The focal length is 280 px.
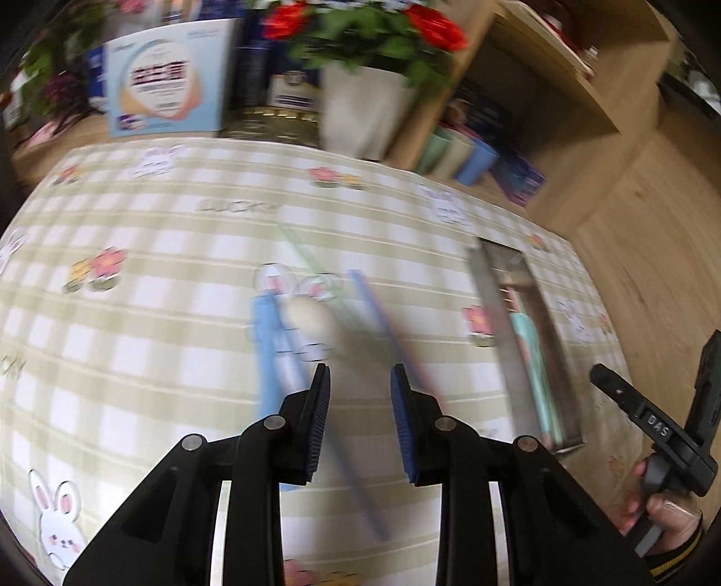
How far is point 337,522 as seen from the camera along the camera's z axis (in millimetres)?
149

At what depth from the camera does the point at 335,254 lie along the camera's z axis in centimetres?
28.5

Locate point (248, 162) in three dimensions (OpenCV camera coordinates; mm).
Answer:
(-155, -193, 334)

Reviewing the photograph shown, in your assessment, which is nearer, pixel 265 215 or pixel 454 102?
pixel 265 215

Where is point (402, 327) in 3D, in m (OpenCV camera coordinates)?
(0.042, 0.026, 0.260)

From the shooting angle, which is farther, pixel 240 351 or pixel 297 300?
pixel 297 300

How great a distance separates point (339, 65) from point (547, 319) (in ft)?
1.471

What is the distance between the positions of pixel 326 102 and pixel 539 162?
23.00 inches

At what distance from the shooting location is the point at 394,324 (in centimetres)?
25.9

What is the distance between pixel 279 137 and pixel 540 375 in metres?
0.567

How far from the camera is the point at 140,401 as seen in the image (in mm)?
148

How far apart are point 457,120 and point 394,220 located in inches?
16.67

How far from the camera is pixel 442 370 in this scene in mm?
247

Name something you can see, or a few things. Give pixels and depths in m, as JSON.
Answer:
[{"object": "checked tablecloth", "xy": [157, 252], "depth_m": 0.219}, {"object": "cream spoon", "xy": [312, 322], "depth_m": 0.233}, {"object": "blue chopstick", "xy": [374, 306], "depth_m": 0.263}, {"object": "blue spoon", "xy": [266, 355], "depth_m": 0.199}]

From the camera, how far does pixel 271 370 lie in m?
0.195

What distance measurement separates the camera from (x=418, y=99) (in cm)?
36.9

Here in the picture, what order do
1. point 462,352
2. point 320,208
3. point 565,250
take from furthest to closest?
point 565,250 > point 320,208 > point 462,352

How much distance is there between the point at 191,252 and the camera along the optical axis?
9.12 inches
